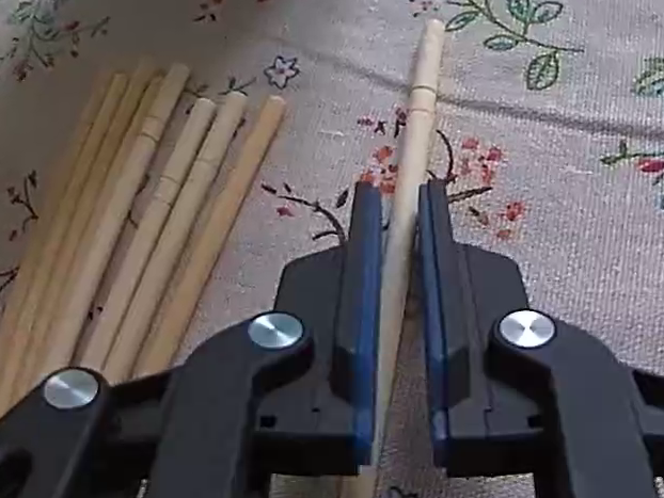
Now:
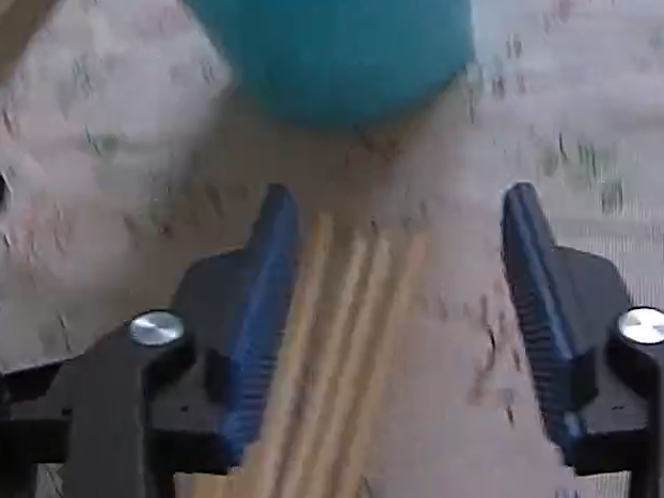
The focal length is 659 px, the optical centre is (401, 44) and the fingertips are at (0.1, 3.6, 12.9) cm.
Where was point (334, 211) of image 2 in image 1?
[191, 62]
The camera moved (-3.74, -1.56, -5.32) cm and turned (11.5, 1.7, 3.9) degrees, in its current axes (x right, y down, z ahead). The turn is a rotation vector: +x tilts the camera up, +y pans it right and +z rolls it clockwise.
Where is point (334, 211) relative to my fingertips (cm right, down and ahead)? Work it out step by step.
Same point in image 1: (191, 62)
Lens distortion: small
With the camera's turn undone = (191, 62) rotated by (-11.5, -1.7, -3.9) degrees = (169, 213)
Disparity in x = 169 − 334 = -165 px
Pixels from centre = 169 − 401 = -232 px
Depth = (focal length × move right − pixels from centre × move ahead) ÷ disparity = (659 × (-3.74) − (-232) × (-5.32)) ÷ (-165) = (-2464.66 − 1234.24) ÷ (-165) = -3698.9 ÷ (-165) = 22.4 cm
Right of the camera = (x − centre x) × depth ÷ focal length = (334 − 401) × 22.4 ÷ 659 = -2.3 cm
Down from the camera = (y − centre y) × depth ÷ focal length = (211 − 44) × 22.4 ÷ 659 = 5.7 cm
Offset = (right, down, depth) − fingertips = (-2.3, 5.7, 22.4) − (0.1, 3.6, 12.9) = (-2.4, 2.1, 9.5) cm
Between the fingers? no
